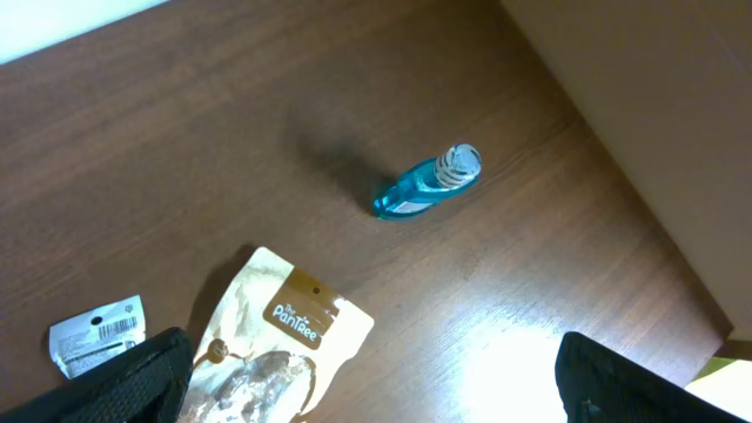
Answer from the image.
Is the pointing axis of your fingers within 3 centimetres of the blue bottle?
(A) Yes
(B) No
-> B
Question for the scene: gripper goes 54 centimetres ahead in its facing direction — is the blue bottle still beyond it?
(A) Yes
(B) No
-> B
What forward advance puts the fingertips level with the cream packet at (288, 329)?
(A) 23.1 centimetres
(B) 49.7 centimetres
-> A
how much do we shift the wrist sideways to center the fingers on the cream packet at (288, 329)
(A) right by 8.8 centimetres
(B) left by 8.8 centimetres
-> B
Am I to the right of the barcode, meaning I should slide left?
(A) No
(B) Yes
-> B
tcp to the barcode along the approach axis, how far
(A) 22.1 centimetres
(B) 34.8 centimetres
-> A
